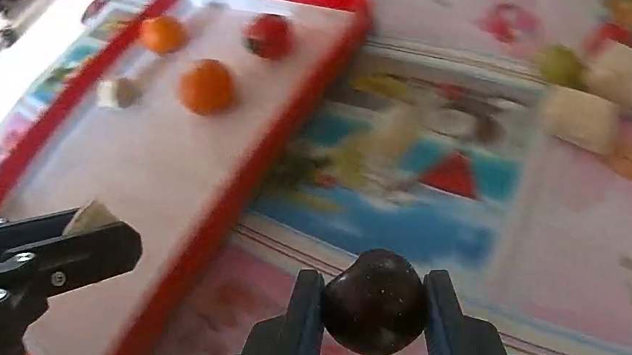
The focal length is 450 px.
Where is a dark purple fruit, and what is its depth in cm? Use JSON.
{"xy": [373, 306], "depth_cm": 10.5}
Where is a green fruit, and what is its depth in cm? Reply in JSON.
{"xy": [555, 63], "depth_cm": 22.4}
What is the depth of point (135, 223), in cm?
22.9
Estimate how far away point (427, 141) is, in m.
0.233
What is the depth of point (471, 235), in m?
0.197
